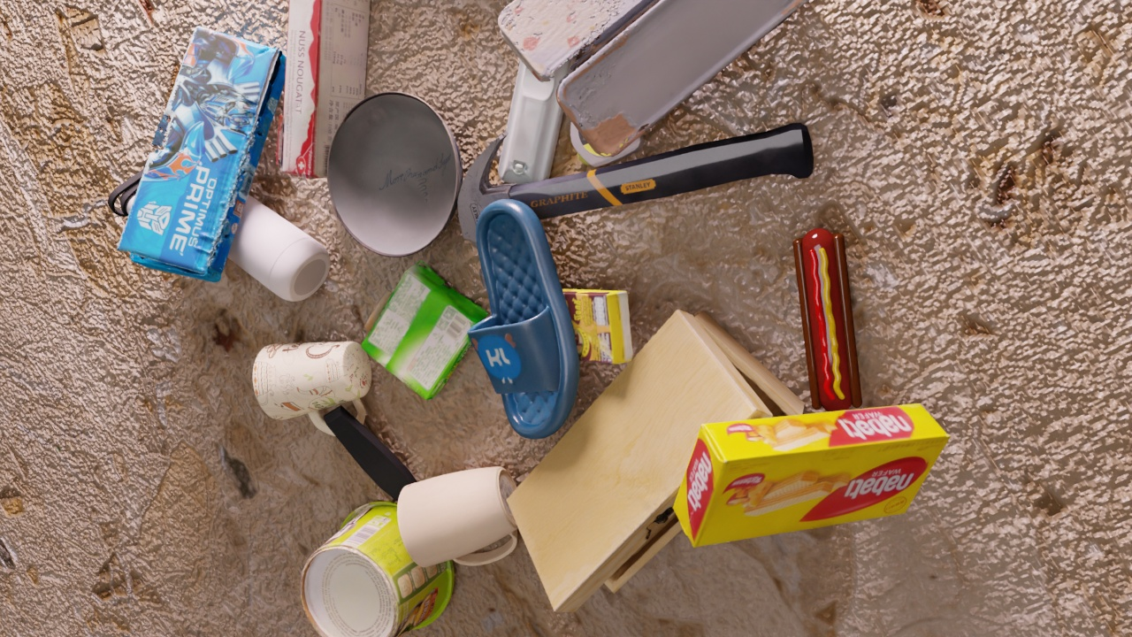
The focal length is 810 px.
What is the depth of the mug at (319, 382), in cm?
85.6
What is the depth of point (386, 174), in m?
0.750
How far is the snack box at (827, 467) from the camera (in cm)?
62.2
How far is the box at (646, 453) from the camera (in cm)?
71.0
